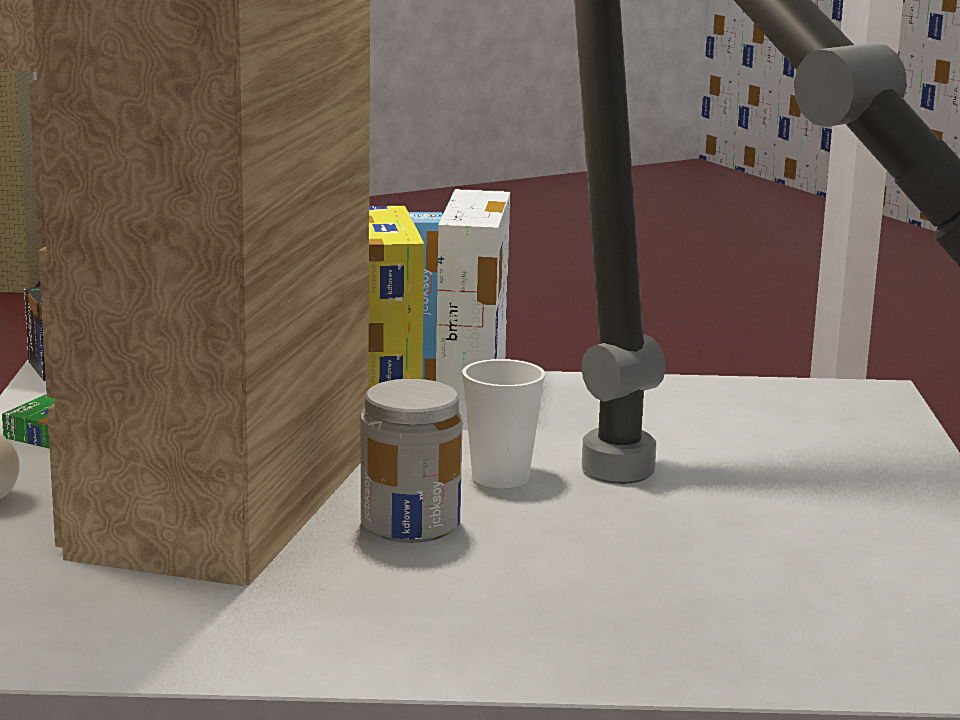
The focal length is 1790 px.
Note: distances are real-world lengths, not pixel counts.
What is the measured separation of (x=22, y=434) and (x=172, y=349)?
1.318 ft

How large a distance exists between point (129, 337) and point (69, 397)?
0.261 ft

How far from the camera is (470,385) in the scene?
5.398ft

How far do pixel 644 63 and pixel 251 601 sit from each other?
185.53 inches

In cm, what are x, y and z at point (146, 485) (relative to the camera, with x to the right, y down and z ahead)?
(-27.2, 10.2, 145.8)

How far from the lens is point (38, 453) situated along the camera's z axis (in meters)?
1.73

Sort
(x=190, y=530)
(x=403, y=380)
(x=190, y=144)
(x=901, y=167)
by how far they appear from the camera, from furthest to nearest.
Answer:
(x=403, y=380)
(x=190, y=530)
(x=190, y=144)
(x=901, y=167)

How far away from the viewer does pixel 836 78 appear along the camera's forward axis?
4.069ft

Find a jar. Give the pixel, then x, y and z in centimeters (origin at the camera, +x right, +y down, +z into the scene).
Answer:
(411, 460), at (-5.8, 8.5, 152.1)

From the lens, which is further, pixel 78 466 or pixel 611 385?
pixel 611 385

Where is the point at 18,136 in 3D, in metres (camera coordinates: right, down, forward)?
(-1.115, -0.540, 4.323)

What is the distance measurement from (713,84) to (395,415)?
4.72m

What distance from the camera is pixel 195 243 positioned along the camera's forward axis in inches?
54.32

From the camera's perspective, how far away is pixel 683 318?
438.8cm

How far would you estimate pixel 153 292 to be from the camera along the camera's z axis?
1.40 meters

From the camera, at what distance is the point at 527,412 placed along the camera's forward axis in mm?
1648

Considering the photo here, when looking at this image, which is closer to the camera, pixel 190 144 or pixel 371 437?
pixel 190 144

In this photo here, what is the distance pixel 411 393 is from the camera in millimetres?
1549
